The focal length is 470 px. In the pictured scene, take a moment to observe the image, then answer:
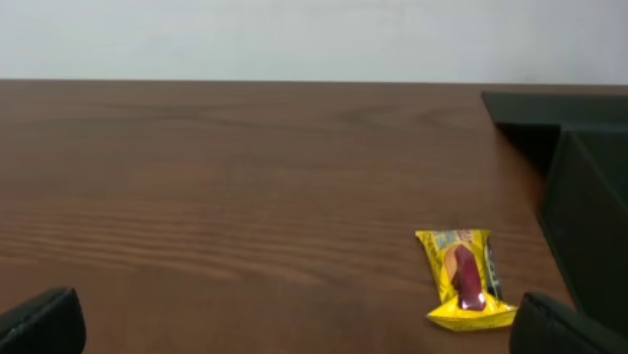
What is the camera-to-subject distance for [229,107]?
1.843ft

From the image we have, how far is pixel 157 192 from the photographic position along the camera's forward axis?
42.1cm

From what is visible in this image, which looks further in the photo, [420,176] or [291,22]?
[291,22]

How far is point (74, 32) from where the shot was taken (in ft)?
2.166

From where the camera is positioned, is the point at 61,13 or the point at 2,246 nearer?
the point at 2,246

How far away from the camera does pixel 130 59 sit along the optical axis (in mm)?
675

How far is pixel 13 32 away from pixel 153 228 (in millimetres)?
506

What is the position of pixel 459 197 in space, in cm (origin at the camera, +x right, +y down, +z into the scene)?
(12.3, 1.7, 40.4)

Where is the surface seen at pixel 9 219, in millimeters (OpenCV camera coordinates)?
(-262, 36, 391)

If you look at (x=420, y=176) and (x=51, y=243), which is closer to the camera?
(x=51, y=243)

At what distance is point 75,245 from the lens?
36.2 centimetres

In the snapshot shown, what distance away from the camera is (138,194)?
0.418 m

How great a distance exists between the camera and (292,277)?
333mm

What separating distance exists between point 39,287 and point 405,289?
25.7 centimetres

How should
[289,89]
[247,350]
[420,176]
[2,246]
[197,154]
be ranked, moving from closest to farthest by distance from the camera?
[247,350]
[2,246]
[420,176]
[197,154]
[289,89]

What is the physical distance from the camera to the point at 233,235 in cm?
37.1

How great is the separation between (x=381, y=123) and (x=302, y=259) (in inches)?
8.95

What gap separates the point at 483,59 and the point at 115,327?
1.788ft

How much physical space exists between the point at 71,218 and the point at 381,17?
44.1 cm

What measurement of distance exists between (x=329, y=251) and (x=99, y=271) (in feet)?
0.557

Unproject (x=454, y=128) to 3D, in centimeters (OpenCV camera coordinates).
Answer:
(15.1, -5.2, 50.6)

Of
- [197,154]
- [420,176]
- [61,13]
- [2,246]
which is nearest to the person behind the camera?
[2,246]

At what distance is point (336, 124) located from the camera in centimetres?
52.0
